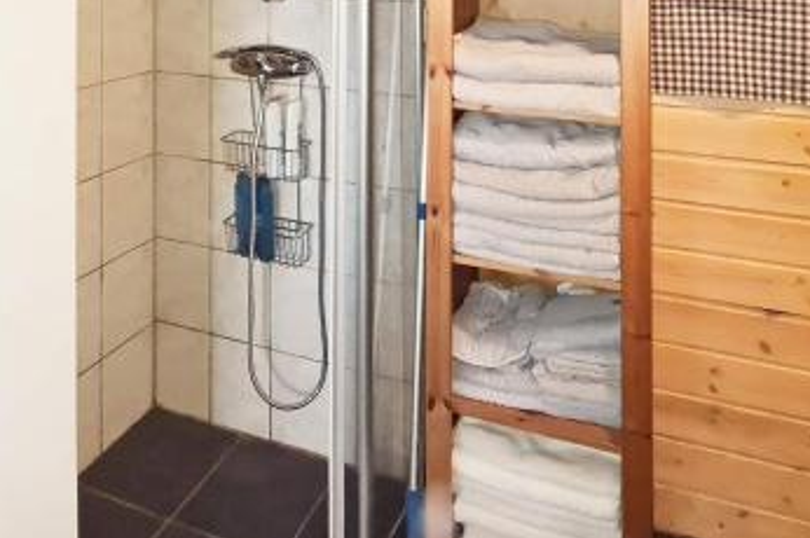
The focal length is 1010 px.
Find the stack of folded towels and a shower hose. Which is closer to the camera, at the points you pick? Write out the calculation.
Stack of folded towels: at (539, 352), depth ≈ 210.0 cm
Shower hose: at (254, 162), depth ≈ 256.9 cm
Depths: 210.0 < 256.9
Closer to the camera: stack of folded towels
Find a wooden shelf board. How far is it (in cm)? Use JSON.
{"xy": [539, 424], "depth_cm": 207.5}
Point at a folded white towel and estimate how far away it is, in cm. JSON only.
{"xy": [539, 209], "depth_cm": 202.6}
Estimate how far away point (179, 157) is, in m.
2.763
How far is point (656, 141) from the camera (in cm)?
200.0
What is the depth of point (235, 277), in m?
2.767
